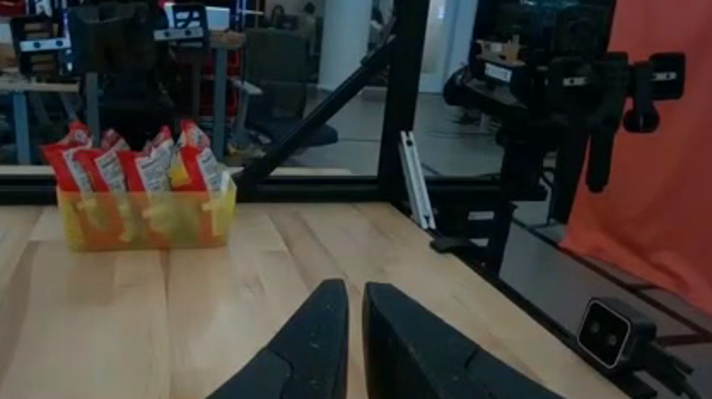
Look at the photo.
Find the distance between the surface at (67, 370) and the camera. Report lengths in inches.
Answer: 14.4
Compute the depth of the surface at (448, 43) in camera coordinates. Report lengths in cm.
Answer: 460.1
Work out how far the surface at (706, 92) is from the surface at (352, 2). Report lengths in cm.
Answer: 289.1
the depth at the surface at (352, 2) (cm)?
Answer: 458.2
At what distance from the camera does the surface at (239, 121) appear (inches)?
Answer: 129.2
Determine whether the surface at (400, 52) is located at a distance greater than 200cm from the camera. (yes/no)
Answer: no
